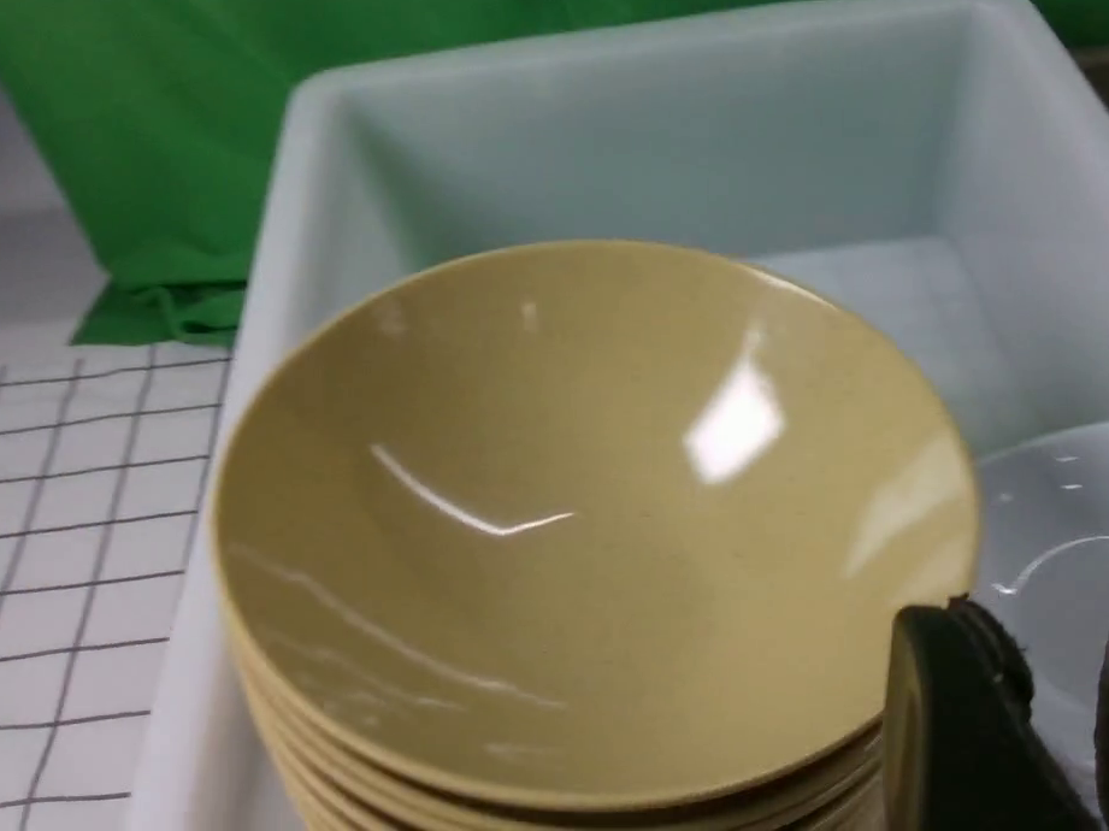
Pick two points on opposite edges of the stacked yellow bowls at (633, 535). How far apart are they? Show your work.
Real size ≈ 21.0 cm
Opposite edges: (211, 535), (979, 535)
Size in pixels = 979 - 211 = 768 px
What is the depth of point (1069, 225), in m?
0.51
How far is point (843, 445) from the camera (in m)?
0.36
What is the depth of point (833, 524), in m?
0.36
